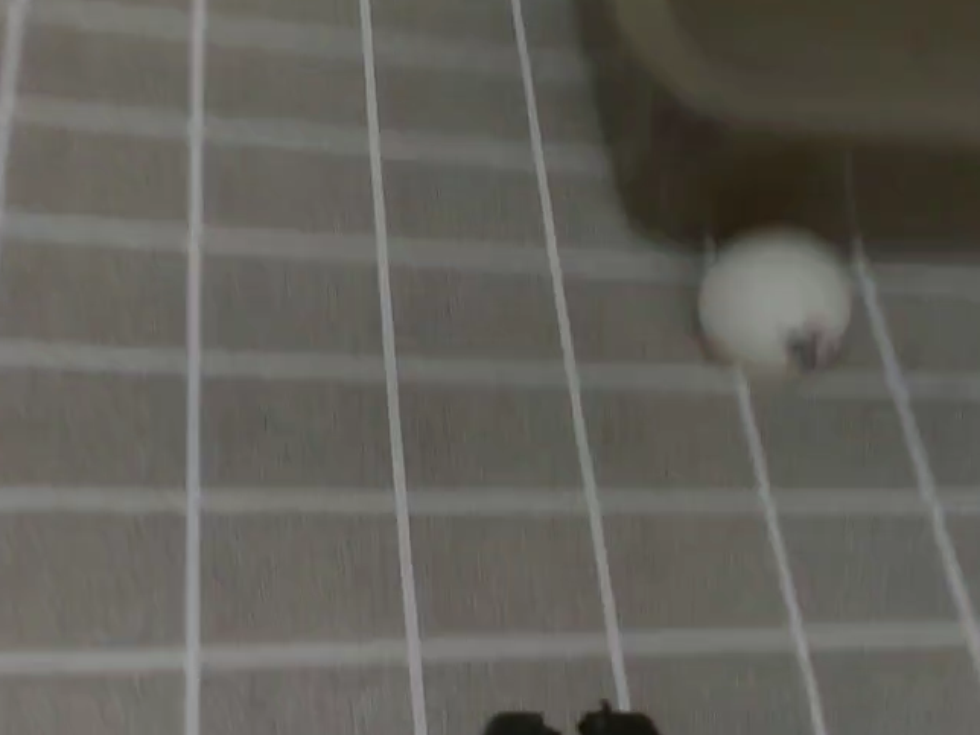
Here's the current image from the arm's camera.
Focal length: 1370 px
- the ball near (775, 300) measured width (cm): 4.1
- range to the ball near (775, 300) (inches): 14.3
